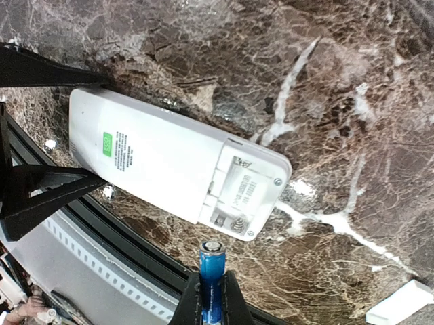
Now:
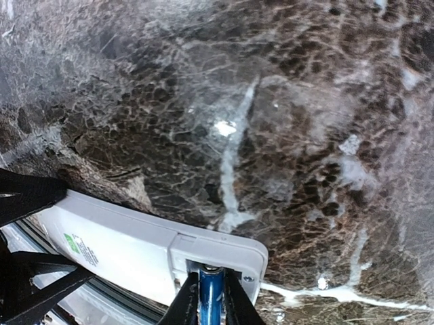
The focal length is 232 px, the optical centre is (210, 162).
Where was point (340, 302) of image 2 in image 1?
[335, 233]
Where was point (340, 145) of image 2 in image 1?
[356, 87]
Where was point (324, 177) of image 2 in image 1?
[344, 106]
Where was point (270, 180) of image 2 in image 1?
[311, 101]
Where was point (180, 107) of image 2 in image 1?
[267, 41]
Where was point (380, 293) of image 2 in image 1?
[366, 228]
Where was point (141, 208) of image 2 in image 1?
[199, 114]
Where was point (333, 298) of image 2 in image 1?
[331, 226]
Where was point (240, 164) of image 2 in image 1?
[295, 86]
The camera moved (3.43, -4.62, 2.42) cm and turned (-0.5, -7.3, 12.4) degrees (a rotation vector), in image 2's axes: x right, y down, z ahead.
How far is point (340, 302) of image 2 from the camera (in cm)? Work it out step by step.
Match in image 1: (335, 233)
Lens distortion: too large to triangulate
Depth by eye ~ 8.9 cm
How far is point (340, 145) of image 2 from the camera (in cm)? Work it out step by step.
Match in image 1: (356, 87)
Lens distortion: too large to triangulate
Depth by eye ~ 5.6 cm
